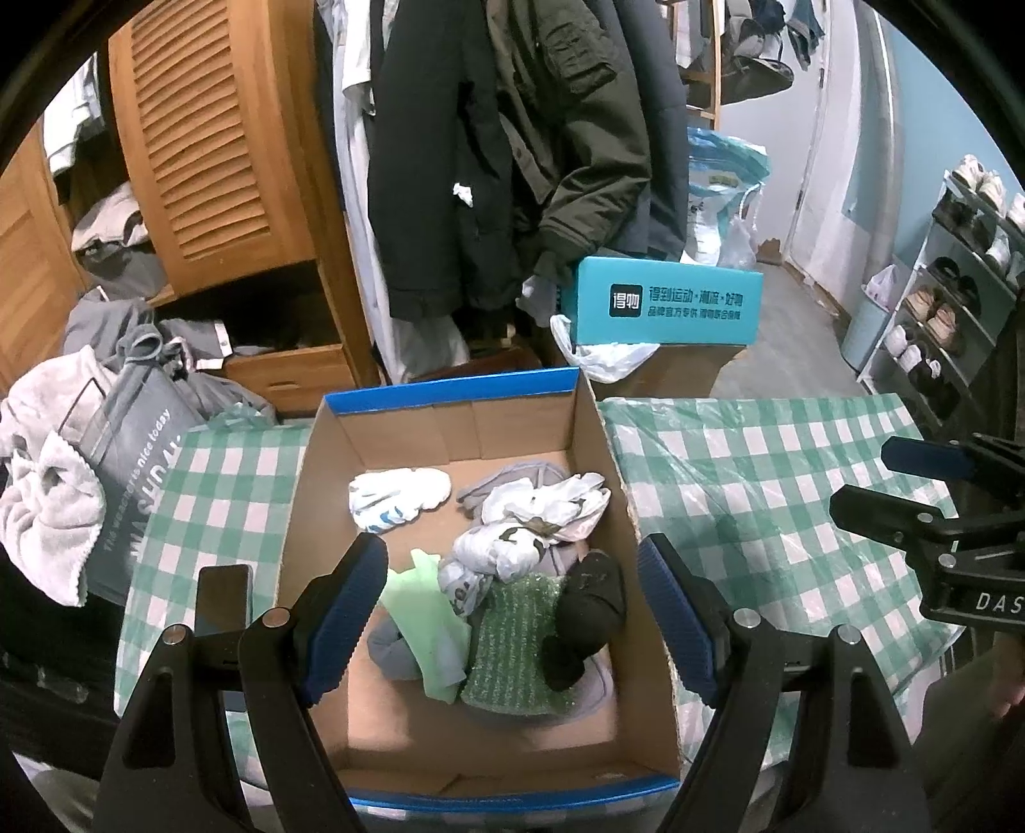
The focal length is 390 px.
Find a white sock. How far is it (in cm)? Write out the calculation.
Pixel: (393, 496)
Endpoints: (396, 469), (404, 525)
Span in pixels = √((404 − 396)² + (525 − 469)²) = 57 px
Physical span ≈ 5.1 cm
Distance = focal length × physical span ÷ span in pixels = 390 × 5.1 ÷ 57 = 34.9 cm
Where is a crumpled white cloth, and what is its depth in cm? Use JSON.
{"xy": [545, 518], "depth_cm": 23.2}
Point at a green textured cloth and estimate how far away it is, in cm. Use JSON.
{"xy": [513, 648], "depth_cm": 23.2}
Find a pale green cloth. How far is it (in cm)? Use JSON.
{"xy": [425, 618], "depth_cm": 25.3}
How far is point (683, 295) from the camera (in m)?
0.54
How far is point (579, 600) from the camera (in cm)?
23.3
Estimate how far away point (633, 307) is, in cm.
54.9
